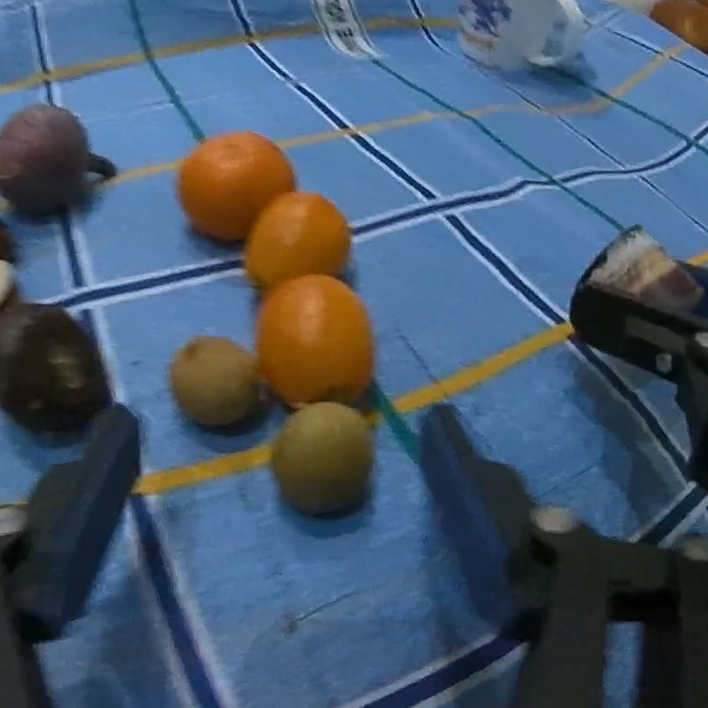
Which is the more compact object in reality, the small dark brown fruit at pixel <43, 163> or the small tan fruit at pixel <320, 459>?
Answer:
the small tan fruit
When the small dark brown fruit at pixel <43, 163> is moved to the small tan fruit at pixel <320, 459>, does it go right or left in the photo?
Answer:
right
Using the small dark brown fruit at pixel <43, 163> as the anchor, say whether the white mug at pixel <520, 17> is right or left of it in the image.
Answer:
right
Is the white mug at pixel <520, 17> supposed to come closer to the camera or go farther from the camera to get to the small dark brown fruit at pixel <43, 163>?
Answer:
closer
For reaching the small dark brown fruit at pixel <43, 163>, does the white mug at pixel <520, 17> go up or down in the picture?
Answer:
down
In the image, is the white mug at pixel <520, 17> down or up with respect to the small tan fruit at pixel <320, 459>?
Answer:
up
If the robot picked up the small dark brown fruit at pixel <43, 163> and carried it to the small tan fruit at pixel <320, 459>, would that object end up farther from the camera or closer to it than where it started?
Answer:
closer
